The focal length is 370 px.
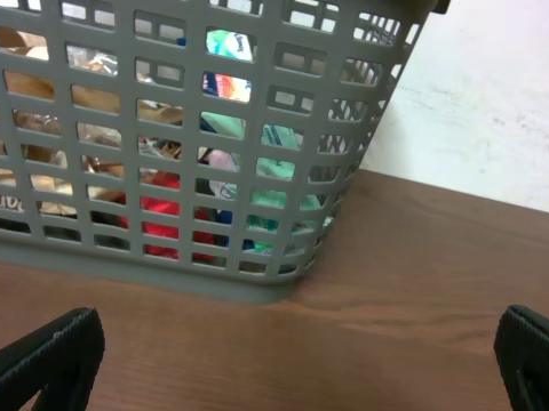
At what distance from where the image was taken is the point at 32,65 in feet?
0.677

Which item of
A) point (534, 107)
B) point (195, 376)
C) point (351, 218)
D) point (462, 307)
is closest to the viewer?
point (195, 376)

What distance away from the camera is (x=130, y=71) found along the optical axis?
0.671 ft

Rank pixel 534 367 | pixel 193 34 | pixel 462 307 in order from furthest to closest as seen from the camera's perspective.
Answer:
pixel 462 307 > pixel 193 34 > pixel 534 367

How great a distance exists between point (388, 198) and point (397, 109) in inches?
5.59

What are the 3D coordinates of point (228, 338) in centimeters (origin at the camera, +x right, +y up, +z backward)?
(-3.6, -10.5, -29.4)

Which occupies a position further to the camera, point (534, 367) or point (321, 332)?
point (321, 332)

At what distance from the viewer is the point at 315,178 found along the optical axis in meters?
0.261

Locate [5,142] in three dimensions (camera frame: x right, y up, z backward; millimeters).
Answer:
(-166, 39, -240)

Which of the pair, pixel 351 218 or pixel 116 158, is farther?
pixel 351 218

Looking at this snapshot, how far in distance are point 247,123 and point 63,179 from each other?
13.1 centimetres

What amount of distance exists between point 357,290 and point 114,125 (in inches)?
10.34

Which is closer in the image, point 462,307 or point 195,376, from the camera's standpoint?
point 195,376

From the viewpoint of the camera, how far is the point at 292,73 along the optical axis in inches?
7.79

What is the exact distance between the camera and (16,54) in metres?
0.205

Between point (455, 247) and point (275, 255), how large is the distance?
30.2cm

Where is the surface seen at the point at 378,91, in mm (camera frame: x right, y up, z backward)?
(60, 66, -209)

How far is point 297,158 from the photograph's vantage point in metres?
0.229

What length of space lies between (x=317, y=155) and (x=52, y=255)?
0.231 meters

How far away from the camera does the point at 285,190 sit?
0.799 ft

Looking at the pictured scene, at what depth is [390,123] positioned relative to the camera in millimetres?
580

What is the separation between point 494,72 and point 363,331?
17.27 inches

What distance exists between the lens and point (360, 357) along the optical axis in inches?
11.76
